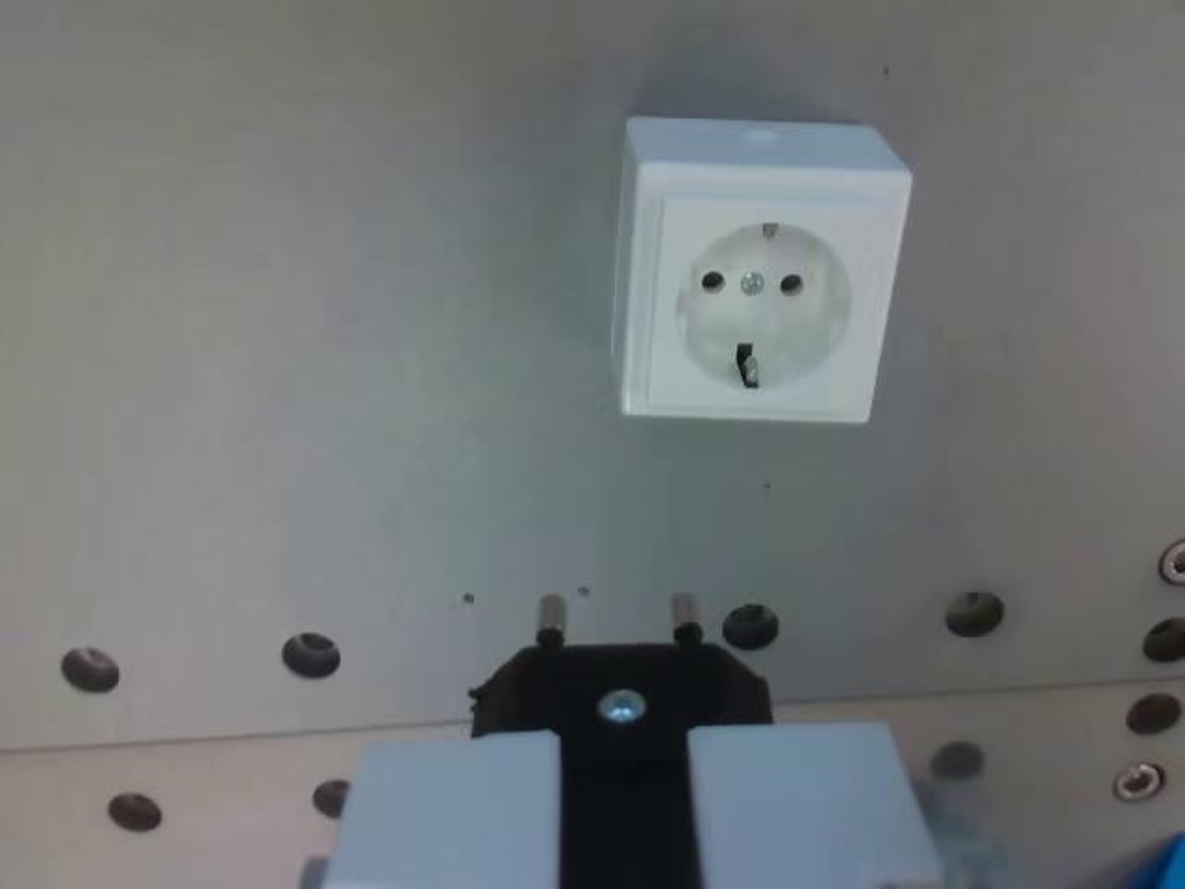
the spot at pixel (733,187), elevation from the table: 0.05 m
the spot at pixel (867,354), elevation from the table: 0.05 m
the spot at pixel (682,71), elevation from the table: 0.00 m
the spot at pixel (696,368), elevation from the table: 0.05 m
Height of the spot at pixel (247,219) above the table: 0.00 m
